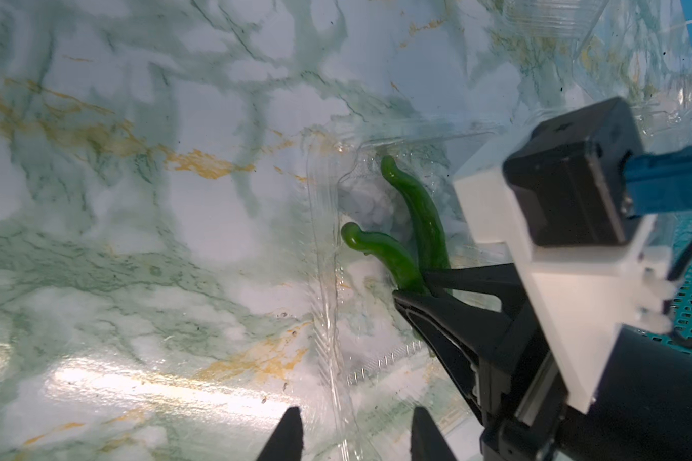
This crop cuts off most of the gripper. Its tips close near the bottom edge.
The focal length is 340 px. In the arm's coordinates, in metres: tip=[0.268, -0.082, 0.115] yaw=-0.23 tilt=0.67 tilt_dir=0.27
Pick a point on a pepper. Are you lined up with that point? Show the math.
Pepper: at (372, 242)
Going straight down, the gripper lands at: (236, 308)
Gap right in the image ≈ 0.074 m
Gap up in the image ≈ 0.029 m
Image right, in the arm's axes = (cos(yaw), sin(yaw)) = (cos(-0.23), sin(-0.23)) = (0.974, -0.228)
Image up, in the arm's axes = (-sin(yaw), cos(yaw)) = (0.228, 0.974)
Move = gap right × image right + gap up × image up = 0.074 × (0.974, -0.228) + 0.029 × (0.228, 0.974) = (0.079, 0.011) m
Goal = tip + move = (0.268, -0.082) + (0.079, 0.011) = (0.347, -0.071) m
Length of the move = √(0.079² + 0.011²) = 0.080 m
Lined up (within 0.02 m)? 0.080 ≥ 0.02, so no
